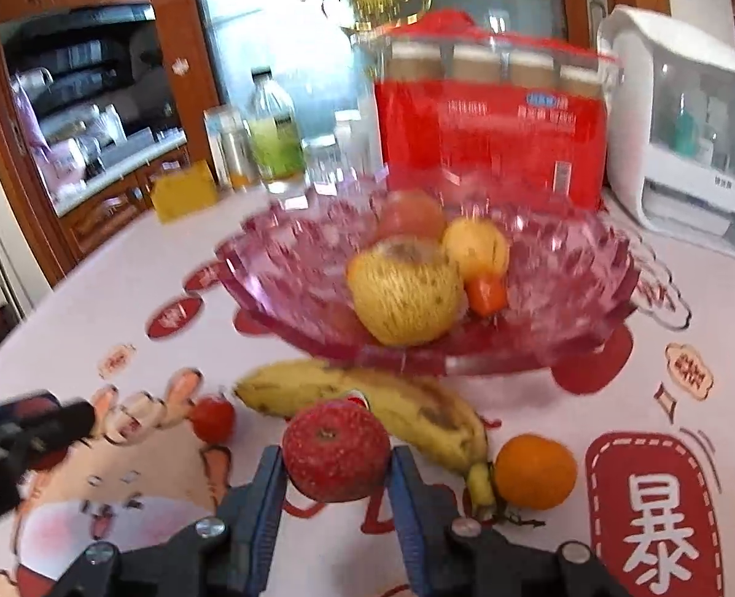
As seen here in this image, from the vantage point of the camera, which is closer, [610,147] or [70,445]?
[70,445]

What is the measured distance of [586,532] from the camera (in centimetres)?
13.4

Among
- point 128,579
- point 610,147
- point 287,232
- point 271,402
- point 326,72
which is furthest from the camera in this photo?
point 326,72

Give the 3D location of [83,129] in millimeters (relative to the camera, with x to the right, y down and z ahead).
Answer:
(-1183, -805, 1167)

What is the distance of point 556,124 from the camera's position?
361 mm

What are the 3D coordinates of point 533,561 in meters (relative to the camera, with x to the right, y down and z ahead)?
(0.039, 0.056, 0.063)

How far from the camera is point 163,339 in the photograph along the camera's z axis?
0.283 metres

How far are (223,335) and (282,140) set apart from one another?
35.8 centimetres

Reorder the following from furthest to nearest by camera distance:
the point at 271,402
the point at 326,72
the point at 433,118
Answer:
the point at 326,72
the point at 433,118
the point at 271,402

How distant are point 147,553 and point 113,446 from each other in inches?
7.36

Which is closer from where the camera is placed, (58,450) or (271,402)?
(58,450)

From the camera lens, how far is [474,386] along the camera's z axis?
0.218 metres

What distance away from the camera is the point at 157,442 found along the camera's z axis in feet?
0.650

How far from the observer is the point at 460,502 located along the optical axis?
0.521ft

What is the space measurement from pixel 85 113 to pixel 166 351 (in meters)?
1.763

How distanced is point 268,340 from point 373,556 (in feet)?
0.568

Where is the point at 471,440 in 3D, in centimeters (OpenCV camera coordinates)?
(5.0, 6.5, 16.3)

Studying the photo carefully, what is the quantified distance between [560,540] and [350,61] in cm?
66.1

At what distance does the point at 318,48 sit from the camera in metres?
0.532

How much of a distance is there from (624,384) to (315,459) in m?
0.217

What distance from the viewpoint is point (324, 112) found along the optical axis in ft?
1.912

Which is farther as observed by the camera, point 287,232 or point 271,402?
point 287,232

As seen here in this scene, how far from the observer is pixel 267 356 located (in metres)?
0.255
